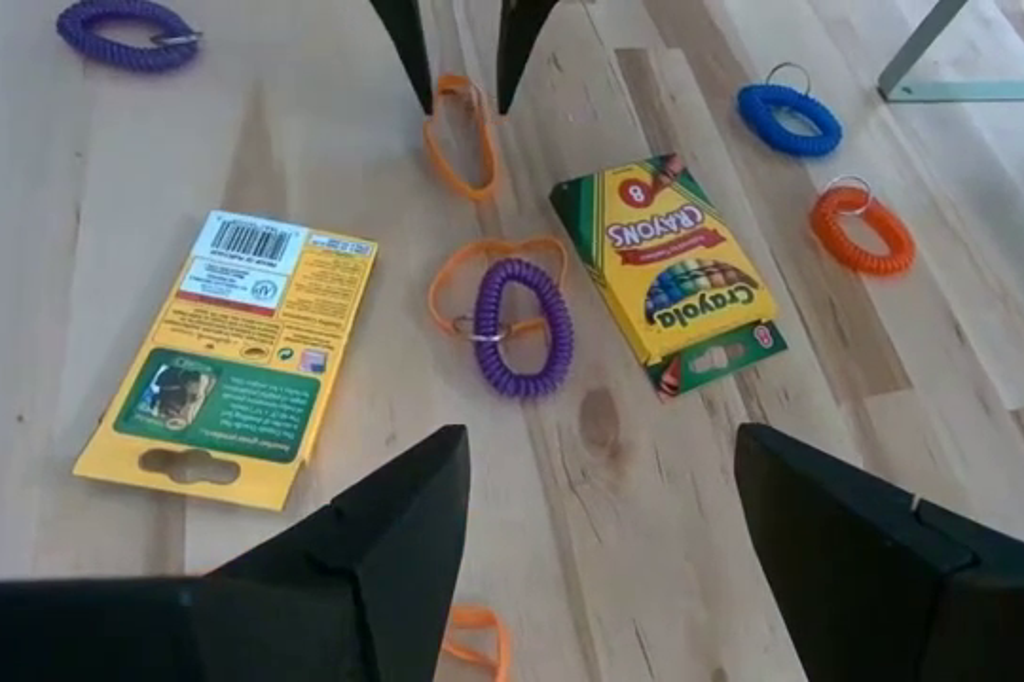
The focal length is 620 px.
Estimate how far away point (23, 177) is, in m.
0.258
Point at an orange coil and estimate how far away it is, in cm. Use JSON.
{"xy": [844, 199], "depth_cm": 32.3}
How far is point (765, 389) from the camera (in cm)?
27.2
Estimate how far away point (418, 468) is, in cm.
8.5
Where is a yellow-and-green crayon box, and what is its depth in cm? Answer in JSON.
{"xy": [672, 271], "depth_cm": 27.9}
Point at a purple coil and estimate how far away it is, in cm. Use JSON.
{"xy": [150, 59], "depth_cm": 28.9}
